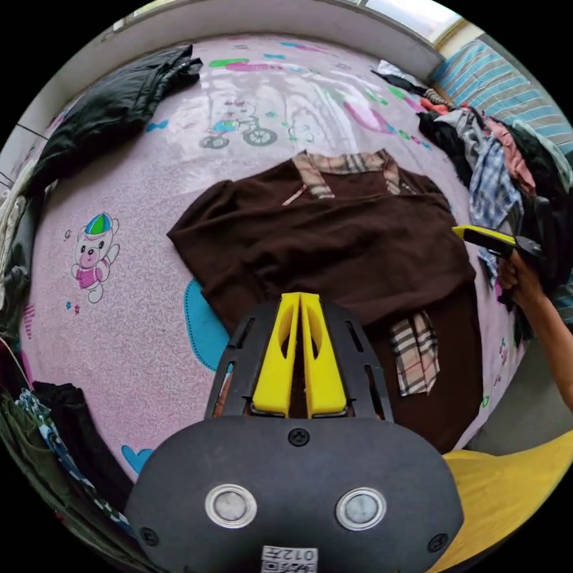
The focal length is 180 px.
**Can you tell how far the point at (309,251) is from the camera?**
223 millimetres

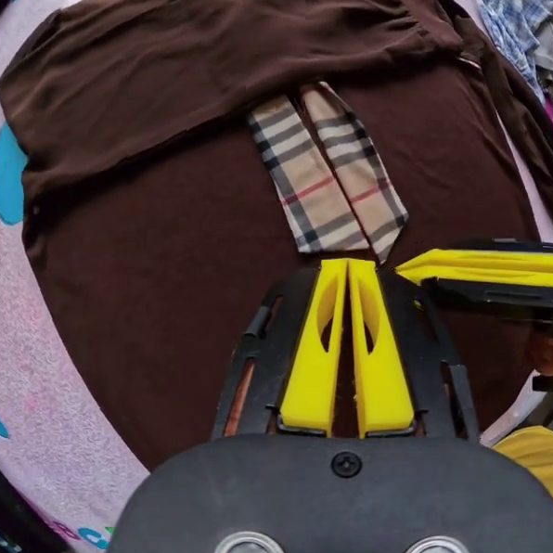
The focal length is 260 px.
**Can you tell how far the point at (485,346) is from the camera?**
225 millimetres

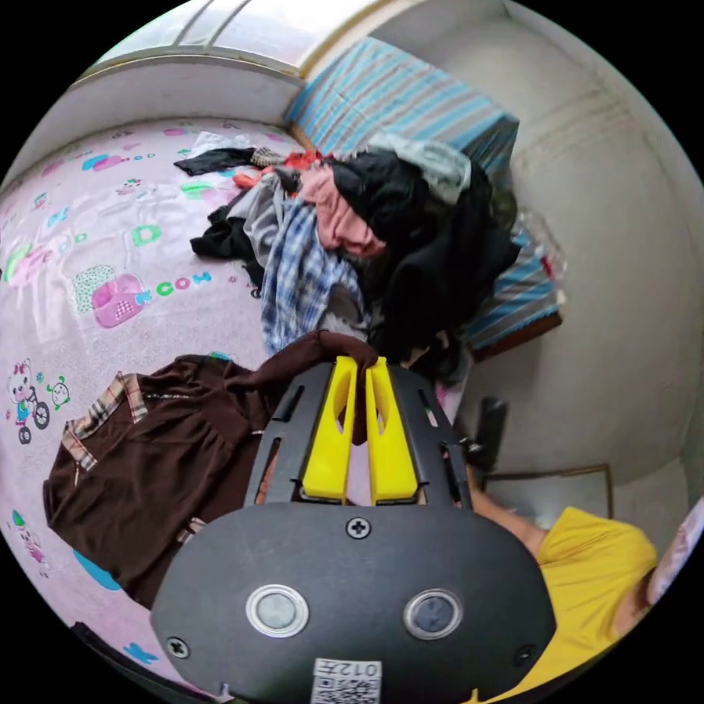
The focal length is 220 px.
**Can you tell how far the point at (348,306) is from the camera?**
632 millimetres

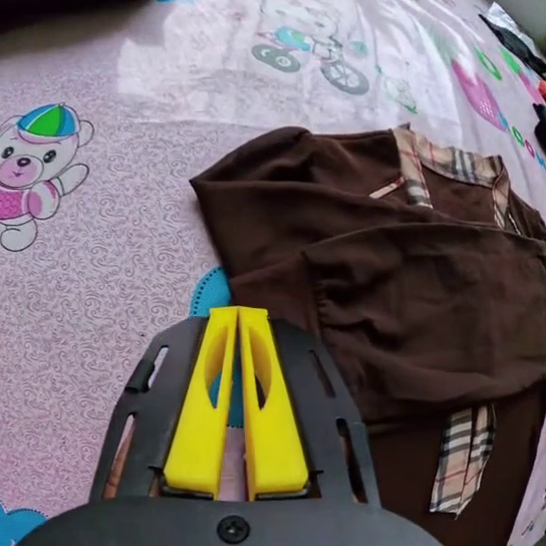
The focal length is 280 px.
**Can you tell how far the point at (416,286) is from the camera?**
257 millimetres

